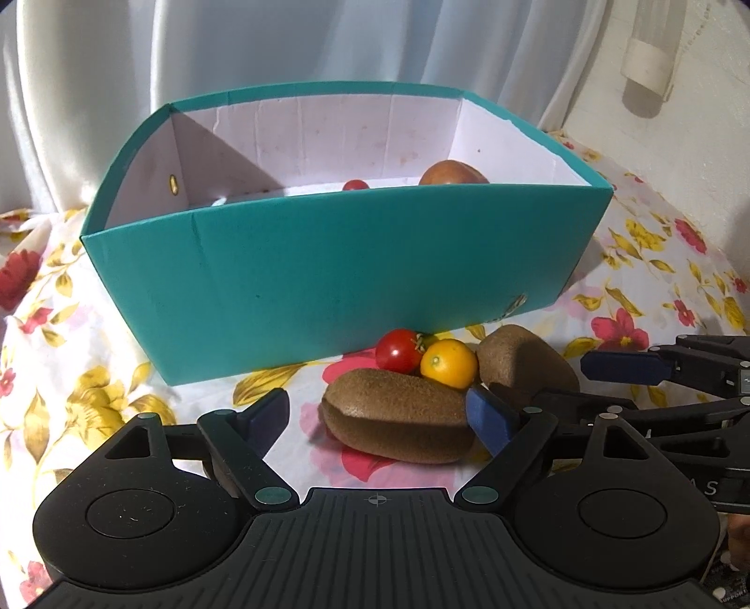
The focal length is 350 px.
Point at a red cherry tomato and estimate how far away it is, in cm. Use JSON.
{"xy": [399, 350], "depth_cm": 18.4}
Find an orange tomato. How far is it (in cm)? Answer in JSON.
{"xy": [449, 362], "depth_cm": 17.7}
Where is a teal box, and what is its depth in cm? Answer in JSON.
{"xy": [225, 240], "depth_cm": 12.2}
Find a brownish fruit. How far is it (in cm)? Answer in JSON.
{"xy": [446, 172], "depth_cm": 27.1}
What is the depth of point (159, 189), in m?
0.220
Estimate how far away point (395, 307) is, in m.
0.186
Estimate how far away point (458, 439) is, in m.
0.150
